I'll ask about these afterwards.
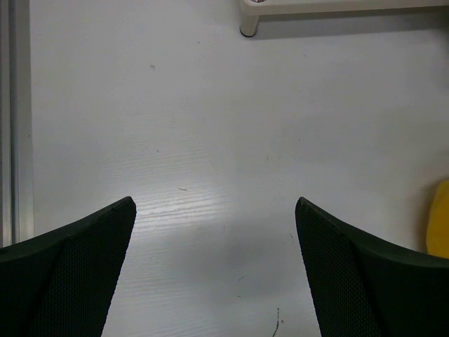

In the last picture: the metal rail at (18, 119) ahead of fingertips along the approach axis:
182 millimetres
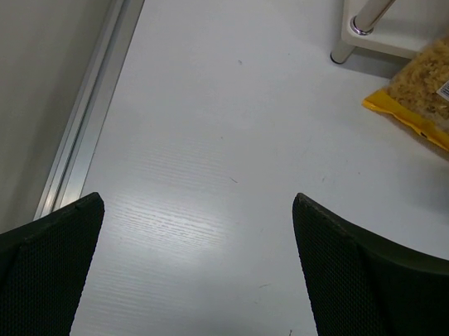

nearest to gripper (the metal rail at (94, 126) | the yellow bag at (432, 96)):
the metal rail
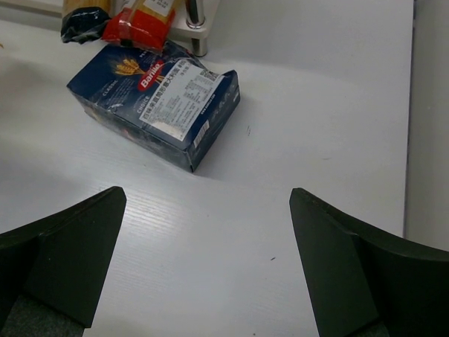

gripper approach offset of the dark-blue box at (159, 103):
207 millimetres
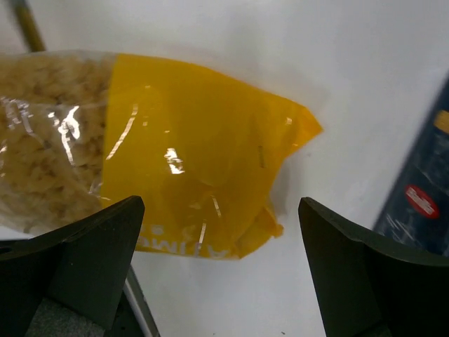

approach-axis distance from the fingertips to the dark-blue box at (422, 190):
43 millimetres
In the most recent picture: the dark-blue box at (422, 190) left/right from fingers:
155 millimetres right
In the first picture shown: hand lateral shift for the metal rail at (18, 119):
254 millimetres left
